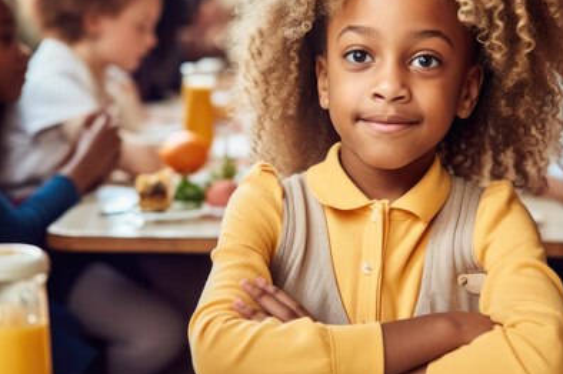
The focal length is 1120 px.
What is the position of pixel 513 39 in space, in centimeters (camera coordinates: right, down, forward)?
(31, -20, 151)

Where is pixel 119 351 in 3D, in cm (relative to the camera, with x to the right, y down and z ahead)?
(-38, 39, 264)

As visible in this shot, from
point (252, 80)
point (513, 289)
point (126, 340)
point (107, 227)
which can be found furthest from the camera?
point (126, 340)

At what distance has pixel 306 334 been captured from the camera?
1267 millimetres

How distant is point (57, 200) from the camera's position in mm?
2474

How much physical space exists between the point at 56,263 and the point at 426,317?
1.59 metres

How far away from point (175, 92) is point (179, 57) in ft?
0.67

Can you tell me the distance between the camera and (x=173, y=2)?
16.9 feet

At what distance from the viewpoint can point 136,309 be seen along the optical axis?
2.68 m

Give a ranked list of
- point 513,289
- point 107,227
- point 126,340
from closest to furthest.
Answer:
point 513,289
point 107,227
point 126,340

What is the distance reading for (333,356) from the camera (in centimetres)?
124

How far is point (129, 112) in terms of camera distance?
395cm

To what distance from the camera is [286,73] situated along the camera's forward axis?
5.27ft

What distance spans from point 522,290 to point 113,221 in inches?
45.0

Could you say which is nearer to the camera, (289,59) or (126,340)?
(289,59)

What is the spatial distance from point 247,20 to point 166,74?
3825 millimetres

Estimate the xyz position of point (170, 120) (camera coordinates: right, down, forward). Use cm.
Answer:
(-43, -26, 438)

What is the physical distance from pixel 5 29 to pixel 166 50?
2.78m

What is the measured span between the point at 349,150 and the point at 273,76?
0.18m

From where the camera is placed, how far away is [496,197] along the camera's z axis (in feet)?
4.83

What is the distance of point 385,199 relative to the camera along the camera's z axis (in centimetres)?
151

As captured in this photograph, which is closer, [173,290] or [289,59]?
[289,59]
